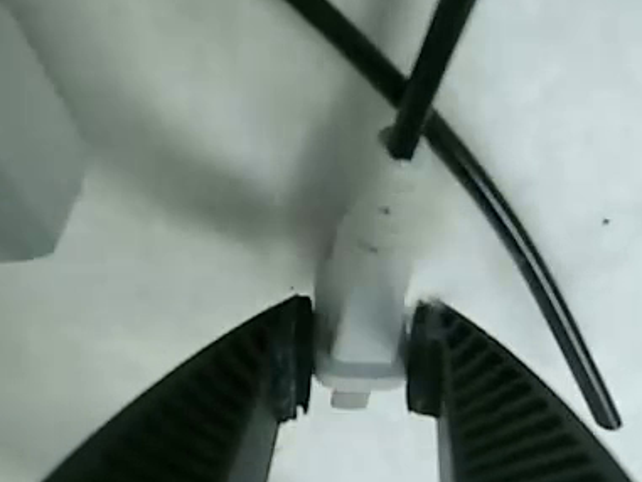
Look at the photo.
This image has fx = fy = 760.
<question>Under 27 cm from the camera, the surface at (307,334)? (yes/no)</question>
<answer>Yes.</answer>
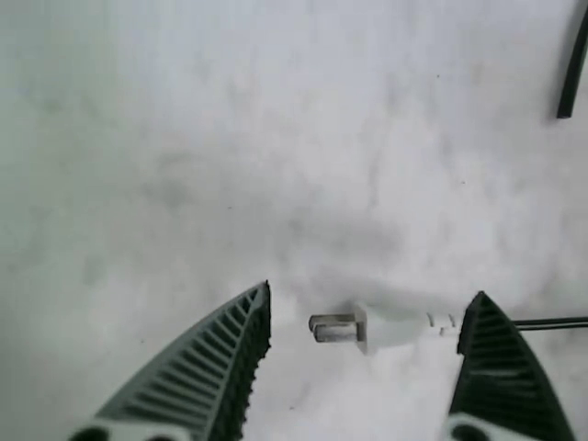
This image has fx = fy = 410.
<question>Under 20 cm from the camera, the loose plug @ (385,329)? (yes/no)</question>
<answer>Yes.</answer>
